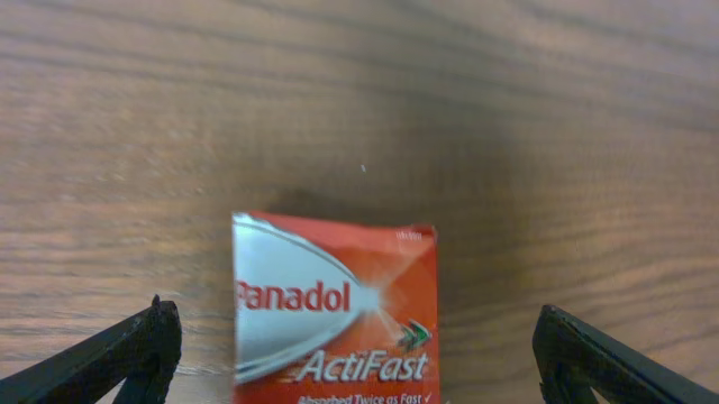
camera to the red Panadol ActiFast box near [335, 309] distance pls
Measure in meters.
0.113
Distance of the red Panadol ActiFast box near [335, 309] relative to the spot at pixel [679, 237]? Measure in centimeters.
17.5
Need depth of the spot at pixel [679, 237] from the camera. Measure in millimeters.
175
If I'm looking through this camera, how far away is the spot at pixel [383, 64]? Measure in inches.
7.2
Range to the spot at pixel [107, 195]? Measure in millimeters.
148
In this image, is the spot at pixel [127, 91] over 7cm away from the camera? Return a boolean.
True
